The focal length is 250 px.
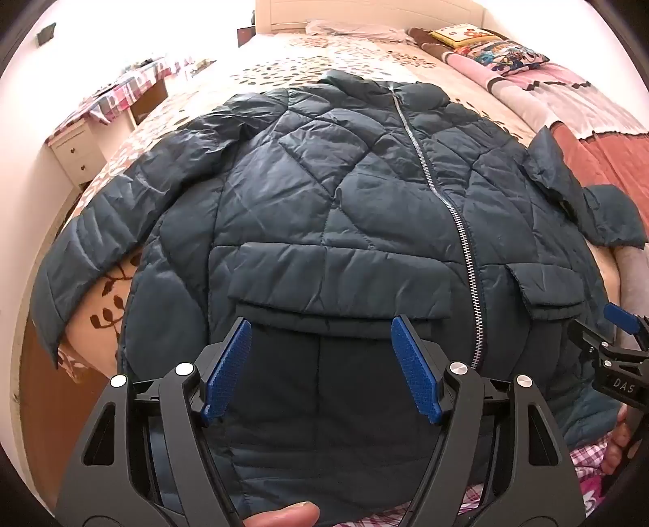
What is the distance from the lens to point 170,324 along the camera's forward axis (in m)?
0.139

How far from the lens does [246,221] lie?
0.574 feet

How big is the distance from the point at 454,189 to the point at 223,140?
253 mm

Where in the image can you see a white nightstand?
[77,154]

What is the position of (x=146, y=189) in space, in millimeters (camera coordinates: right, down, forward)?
(-184, -74, 206)

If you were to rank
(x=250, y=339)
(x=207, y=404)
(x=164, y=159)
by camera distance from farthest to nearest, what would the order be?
(x=164, y=159) > (x=250, y=339) > (x=207, y=404)

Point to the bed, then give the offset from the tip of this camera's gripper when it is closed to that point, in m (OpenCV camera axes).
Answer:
[284,57], offset (-0.124, -0.713, 0.489)

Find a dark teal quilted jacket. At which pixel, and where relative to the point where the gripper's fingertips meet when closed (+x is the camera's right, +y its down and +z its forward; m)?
(324, 183), offset (0.003, -0.100, 0.073)

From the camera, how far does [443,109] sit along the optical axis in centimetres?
33.9

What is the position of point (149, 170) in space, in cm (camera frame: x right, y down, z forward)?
(-20.6, -10.7, 23.0)

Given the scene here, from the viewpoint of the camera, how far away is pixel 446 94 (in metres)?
0.367

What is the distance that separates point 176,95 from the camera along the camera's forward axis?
0.481m

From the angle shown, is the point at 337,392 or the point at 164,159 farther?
the point at 164,159

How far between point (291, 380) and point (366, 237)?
10.9 centimetres

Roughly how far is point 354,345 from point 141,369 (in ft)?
0.470

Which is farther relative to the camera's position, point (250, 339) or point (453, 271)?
point (453, 271)

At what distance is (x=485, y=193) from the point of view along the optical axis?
0.219 metres

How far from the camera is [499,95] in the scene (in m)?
0.526

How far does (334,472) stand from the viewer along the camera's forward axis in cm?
11.8

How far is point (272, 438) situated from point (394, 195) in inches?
8.06

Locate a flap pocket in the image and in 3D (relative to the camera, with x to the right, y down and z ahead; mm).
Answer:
[340,279], at (12, 12, 152)
